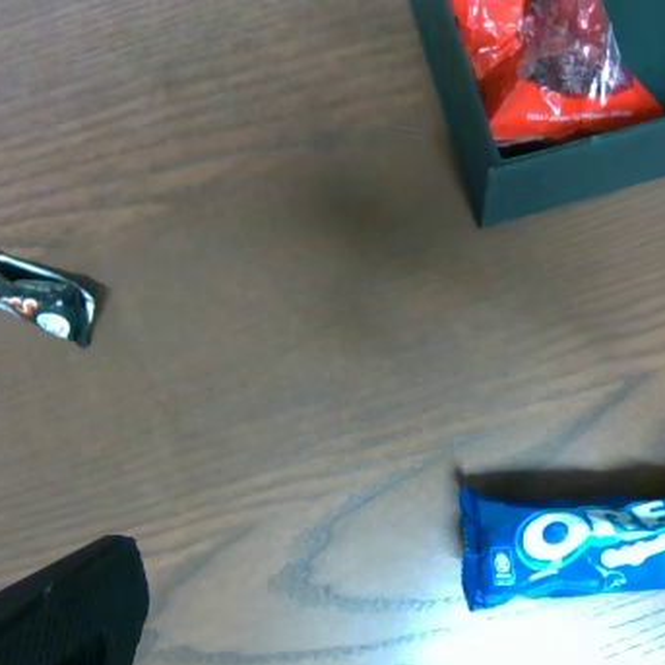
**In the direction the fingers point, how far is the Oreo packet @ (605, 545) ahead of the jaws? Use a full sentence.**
For the fingertips to be even with the Oreo packet @ (605, 545), the arm must advance 0.142 m.

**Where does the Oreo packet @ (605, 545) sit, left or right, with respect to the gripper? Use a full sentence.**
Aligning the TCP with the Oreo packet @ (605, 545) requires a shift to the right.

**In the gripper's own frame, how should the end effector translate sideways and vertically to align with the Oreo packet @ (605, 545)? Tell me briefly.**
Move the gripper 0.080 m right and 0.129 m down.

